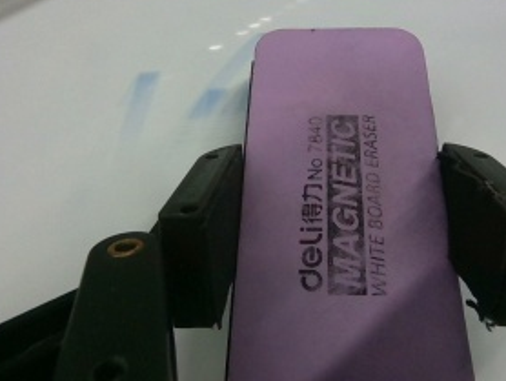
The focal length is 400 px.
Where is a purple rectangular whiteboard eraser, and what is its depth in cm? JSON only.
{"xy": [348, 305], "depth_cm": 7.8}
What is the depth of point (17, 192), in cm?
13.3
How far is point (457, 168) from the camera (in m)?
0.084
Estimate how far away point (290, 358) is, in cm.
7.4
